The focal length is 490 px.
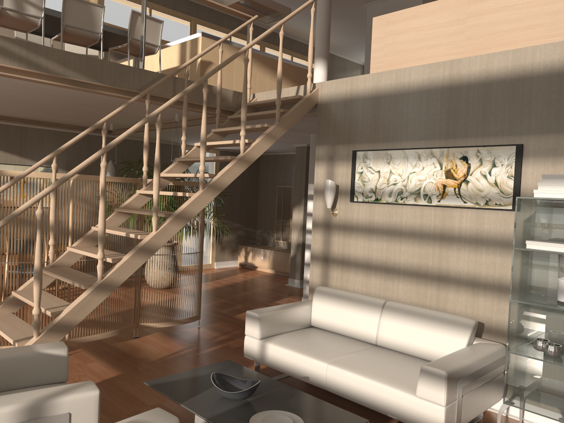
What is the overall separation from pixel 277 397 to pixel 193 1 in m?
8.11

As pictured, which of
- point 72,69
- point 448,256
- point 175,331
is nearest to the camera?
point 448,256

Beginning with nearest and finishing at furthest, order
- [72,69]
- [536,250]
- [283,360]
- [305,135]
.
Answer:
1. [536,250]
2. [283,360]
3. [72,69]
4. [305,135]

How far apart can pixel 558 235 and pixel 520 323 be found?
2.03ft

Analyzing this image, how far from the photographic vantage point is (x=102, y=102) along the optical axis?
542 centimetres

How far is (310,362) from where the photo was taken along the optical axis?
11.6 feet

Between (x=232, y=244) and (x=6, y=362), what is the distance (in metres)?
7.46

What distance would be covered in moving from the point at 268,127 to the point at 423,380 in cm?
268

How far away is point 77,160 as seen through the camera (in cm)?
780

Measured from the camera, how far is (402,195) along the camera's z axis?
13.9 feet

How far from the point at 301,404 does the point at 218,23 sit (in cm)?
834

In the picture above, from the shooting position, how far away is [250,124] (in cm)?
606

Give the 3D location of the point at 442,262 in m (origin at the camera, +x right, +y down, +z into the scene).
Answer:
(1.31, 0.42, 4.00)

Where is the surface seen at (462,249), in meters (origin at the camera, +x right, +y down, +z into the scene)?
(1.43, 0.30, 3.88)

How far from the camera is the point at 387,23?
462 cm

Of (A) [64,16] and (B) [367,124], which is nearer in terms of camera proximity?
(B) [367,124]

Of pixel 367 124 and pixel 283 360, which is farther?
pixel 367 124

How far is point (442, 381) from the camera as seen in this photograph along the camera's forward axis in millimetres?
2804

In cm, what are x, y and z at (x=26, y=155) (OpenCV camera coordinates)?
(-379, -84, 726)

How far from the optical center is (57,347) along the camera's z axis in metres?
2.90

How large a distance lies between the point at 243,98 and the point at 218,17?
604 centimetres

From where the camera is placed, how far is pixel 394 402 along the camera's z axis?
9.92ft

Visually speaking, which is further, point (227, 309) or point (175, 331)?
point (227, 309)
